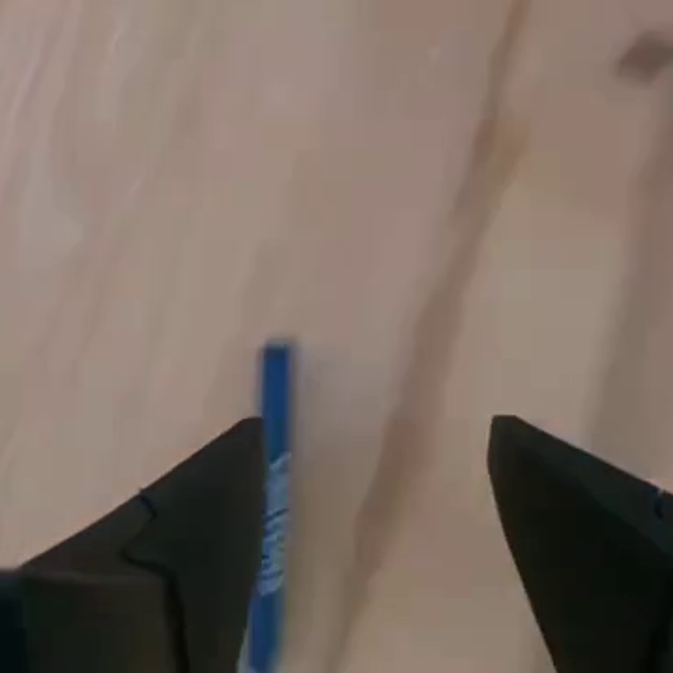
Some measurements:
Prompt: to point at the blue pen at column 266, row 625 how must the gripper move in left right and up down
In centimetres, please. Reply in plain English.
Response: 2.5 cm left and 6.0 cm down to line up with the blue pen at column 266, row 625.

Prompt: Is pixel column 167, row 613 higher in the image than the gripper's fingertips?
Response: No.

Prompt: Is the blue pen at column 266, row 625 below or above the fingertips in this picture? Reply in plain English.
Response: The blue pen at column 266, row 625 appears below the fingertips in the picture.

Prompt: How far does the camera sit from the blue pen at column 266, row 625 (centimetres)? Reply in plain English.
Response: I'd say 14.7 cm.

